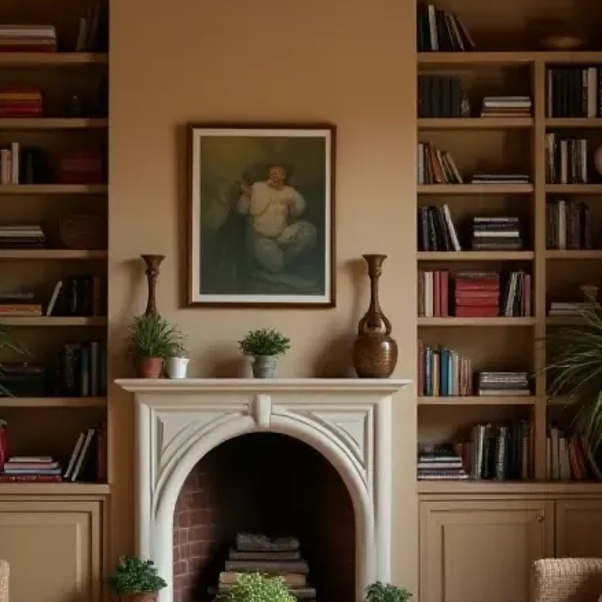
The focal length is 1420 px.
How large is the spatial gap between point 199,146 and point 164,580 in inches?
86.2

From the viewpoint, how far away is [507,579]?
7.16 m

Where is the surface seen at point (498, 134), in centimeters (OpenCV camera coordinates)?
(107, -90, 782)

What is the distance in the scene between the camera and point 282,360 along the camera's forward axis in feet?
23.7

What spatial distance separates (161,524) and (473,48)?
2.98 m

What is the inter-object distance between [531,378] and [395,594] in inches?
56.0

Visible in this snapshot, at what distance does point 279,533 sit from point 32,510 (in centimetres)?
141

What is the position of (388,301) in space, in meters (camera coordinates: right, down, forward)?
(0.44, 0.01, 7.26)

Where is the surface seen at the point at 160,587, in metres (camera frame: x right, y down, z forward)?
(-0.69, 1.40, 6.89)

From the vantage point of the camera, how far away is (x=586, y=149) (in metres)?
7.53

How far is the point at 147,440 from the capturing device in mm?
6997

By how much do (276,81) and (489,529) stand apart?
8.27 ft

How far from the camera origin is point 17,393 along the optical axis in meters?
7.39

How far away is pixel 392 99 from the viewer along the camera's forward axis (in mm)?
7308

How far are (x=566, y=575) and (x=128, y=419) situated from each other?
2.36m

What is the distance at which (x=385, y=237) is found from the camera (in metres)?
7.29

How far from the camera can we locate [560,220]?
7466 mm

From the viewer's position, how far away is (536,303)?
7405mm
